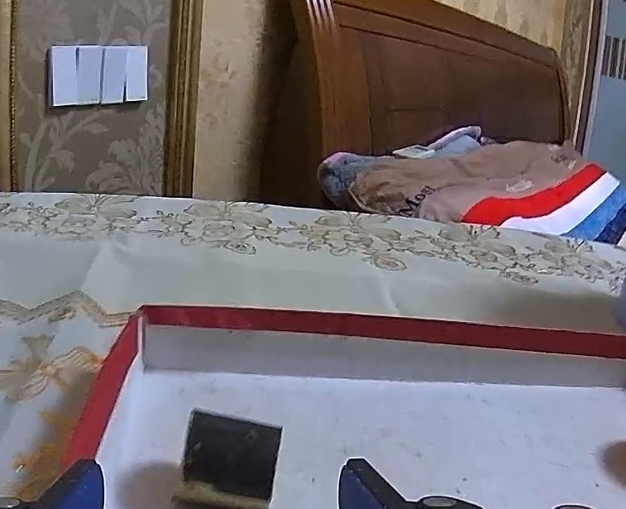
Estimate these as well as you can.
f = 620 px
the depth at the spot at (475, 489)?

249 millimetres

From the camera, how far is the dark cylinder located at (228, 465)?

205 millimetres

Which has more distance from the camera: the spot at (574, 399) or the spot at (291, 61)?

the spot at (291, 61)

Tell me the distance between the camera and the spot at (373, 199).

1120 millimetres

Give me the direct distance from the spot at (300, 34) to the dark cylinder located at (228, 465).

1089 millimetres

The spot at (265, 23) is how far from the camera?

1195 millimetres

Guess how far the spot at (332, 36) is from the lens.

1214 millimetres

